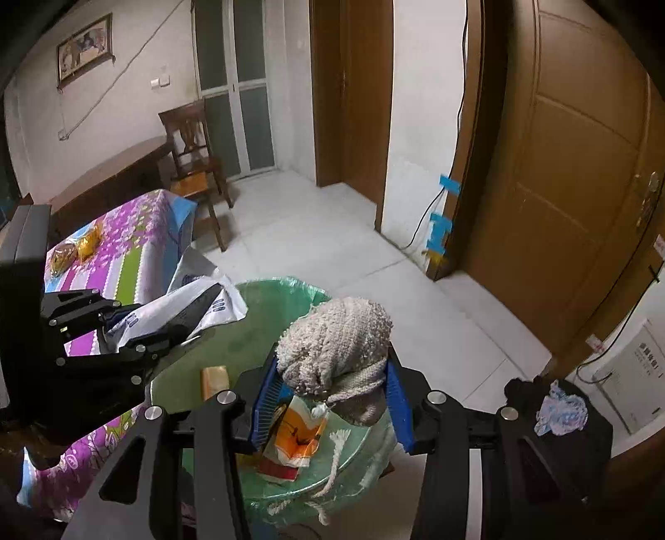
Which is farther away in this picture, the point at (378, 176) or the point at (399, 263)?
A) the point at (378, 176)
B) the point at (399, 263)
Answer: A
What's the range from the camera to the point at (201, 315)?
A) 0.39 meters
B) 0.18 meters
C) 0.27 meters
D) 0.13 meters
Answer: B
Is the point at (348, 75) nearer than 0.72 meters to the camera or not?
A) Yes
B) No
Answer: B
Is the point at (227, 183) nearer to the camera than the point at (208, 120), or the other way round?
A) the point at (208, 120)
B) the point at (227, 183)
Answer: A
